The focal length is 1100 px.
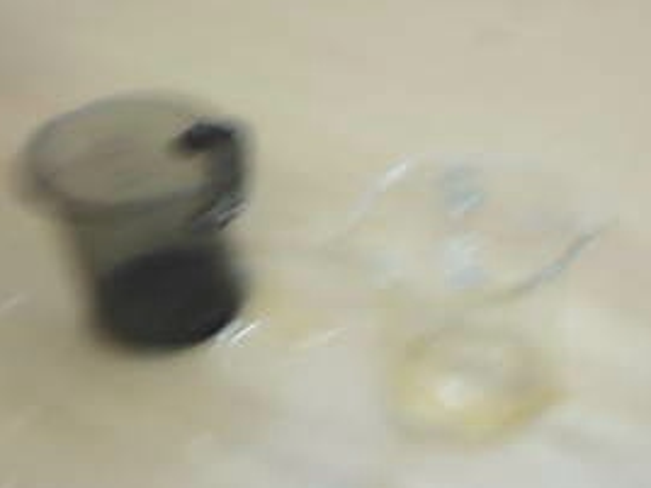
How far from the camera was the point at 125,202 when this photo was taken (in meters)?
0.305

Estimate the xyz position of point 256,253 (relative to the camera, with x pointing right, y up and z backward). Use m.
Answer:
(-0.023, -0.003, -0.376)

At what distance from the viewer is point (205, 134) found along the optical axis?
34.5cm

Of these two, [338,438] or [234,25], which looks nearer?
[338,438]

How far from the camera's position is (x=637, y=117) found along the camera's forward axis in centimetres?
41.3

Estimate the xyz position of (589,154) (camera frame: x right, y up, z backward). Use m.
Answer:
(0.096, 0.033, -0.399)

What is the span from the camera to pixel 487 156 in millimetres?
403

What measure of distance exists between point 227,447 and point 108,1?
0.884 feet

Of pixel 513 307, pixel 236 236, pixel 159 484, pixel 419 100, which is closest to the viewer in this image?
pixel 159 484

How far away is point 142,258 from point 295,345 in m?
0.056

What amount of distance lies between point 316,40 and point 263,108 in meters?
0.052

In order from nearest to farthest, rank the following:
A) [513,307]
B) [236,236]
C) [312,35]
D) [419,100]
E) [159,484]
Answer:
[159,484], [513,307], [236,236], [419,100], [312,35]

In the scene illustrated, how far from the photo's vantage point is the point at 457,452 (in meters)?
0.306

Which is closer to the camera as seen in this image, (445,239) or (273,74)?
(445,239)

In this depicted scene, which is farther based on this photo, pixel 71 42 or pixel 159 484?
pixel 71 42

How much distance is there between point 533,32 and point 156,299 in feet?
0.708

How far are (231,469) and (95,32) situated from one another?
0.824 feet

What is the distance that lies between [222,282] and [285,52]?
0.511 ft

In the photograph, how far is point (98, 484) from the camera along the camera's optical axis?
0.310 m

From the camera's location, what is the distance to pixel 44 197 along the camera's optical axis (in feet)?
1.028

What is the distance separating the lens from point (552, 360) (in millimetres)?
328

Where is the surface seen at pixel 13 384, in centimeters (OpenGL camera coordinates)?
(-9.5, -4.3, -34.0)

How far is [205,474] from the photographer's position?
0.308m
